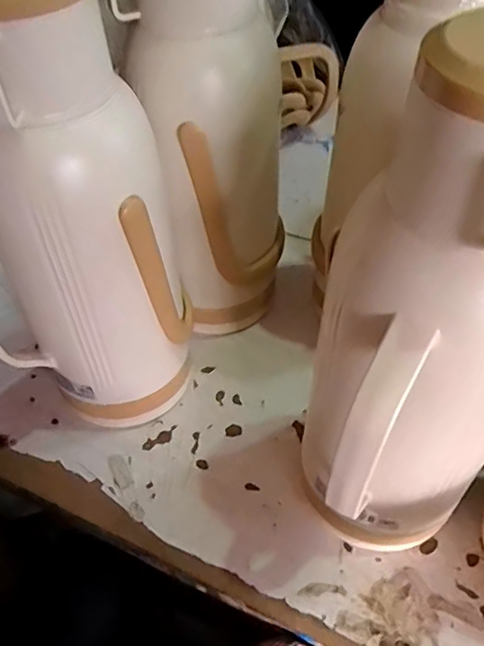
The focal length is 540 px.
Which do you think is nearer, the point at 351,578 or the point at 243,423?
the point at 351,578

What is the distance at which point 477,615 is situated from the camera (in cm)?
46.5

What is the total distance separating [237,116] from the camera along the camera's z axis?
0.513 metres

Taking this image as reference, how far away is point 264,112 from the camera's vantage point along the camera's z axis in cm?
52.1

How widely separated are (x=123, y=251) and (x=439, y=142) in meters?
0.262

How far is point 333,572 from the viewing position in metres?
0.493

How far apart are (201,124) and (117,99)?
0.116 m

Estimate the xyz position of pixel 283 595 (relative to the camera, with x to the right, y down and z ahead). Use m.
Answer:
(0.039, 0.254, 0.479)

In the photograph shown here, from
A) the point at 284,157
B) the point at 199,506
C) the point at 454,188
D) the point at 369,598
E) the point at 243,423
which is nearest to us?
the point at 454,188

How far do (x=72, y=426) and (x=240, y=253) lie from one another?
28.2 cm

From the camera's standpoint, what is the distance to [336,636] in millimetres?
458

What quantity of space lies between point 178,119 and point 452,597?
49.9 centimetres

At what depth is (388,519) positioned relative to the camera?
0.448 meters

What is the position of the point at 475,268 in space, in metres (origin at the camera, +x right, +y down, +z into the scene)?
(0.117, -0.026, 0.276)

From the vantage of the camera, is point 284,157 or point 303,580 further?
point 284,157

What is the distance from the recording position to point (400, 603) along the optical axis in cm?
47.3

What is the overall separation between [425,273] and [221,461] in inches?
14.23

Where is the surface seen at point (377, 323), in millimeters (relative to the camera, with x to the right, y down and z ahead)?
(78, 1, 314)

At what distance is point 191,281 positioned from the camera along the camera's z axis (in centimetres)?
60.6

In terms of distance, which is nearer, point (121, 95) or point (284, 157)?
point (121, 95)

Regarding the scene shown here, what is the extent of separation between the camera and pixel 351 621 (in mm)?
462

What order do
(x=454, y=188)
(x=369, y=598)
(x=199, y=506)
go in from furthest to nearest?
(x=199, y=506) → (x=369, y=598) → (x=454, y=188)

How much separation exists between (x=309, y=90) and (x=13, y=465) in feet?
2.561
